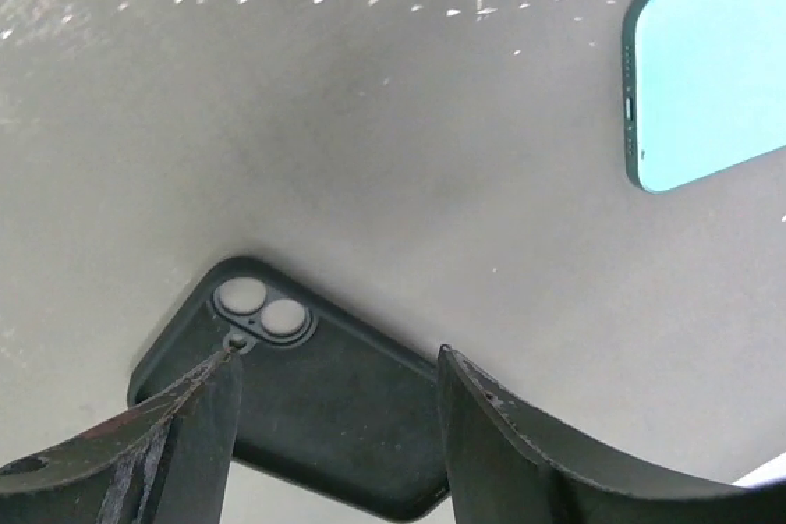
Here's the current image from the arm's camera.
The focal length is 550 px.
### In this picture, the phone at (710, 36) is left of the gripper or right?
A: right
B: left
A

### Within 4 centimetres, is the end effector aimed at the black case at (339, 406)?
A: No
B: Yes
A

### How far is the phone at (710, 36) from where the picture was taken?
A: 8.2 centimetres
B: 17.8 centimetres
B

### how far till the fingertips are even with the black case at (339, 406)
2.7 centimetres

